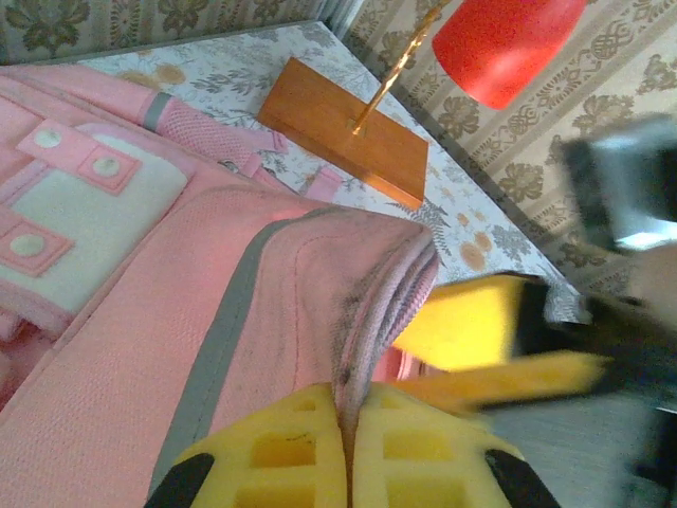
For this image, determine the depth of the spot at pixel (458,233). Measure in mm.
522
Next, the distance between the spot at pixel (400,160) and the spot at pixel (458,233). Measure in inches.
4.6
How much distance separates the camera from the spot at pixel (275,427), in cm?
7.2
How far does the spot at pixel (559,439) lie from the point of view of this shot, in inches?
3.6
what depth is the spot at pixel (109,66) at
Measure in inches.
14.9
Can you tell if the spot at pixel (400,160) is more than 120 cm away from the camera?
no
